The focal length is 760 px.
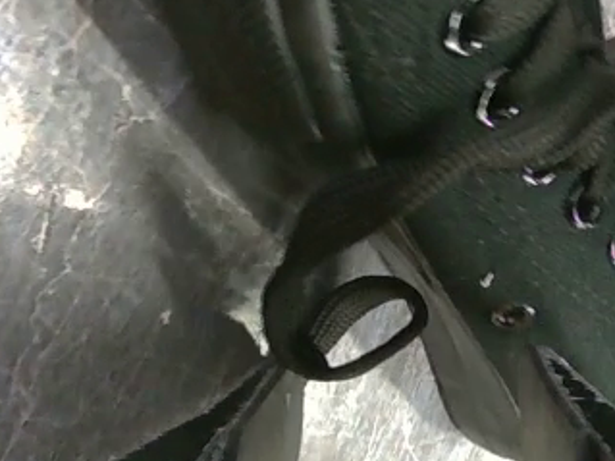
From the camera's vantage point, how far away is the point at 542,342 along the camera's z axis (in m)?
0.145

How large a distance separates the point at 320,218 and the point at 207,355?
0.126 feet

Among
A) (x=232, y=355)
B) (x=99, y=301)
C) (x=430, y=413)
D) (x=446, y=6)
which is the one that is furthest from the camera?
(x=430, y=413)

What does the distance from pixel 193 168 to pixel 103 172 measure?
1.7 centimetres

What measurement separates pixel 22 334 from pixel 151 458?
0.104ft

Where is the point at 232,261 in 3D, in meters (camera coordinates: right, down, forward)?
(-0.013, 0.006, 0.140)

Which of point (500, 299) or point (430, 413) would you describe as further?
point (430, 413)

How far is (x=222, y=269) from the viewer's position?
0.139 m

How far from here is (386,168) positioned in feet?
0.369

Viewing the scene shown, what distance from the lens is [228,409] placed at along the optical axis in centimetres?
11.1

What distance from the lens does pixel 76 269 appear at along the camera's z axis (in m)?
0.117

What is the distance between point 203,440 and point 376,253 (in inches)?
3.14

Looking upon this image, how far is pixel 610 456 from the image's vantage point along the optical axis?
0.286ft

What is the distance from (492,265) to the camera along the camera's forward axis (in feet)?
0.423

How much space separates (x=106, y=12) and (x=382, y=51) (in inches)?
1.58

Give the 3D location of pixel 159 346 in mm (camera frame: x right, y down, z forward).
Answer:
(-25, 20, 132)

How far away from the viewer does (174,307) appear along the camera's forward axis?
0.133m

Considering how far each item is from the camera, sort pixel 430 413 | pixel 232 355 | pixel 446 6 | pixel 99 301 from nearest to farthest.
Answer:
pixel 446 6 < pixel 99 301 < pixel 232 355 < pixel 430 413

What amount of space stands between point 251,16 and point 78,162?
3.4 centimetres

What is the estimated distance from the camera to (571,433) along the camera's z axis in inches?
3.81

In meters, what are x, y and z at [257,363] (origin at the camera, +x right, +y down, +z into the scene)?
(-0.010, 0.026, 0.152)

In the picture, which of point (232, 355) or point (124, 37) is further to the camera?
point (232, 355)

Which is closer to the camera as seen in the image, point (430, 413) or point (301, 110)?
point (301, 110)
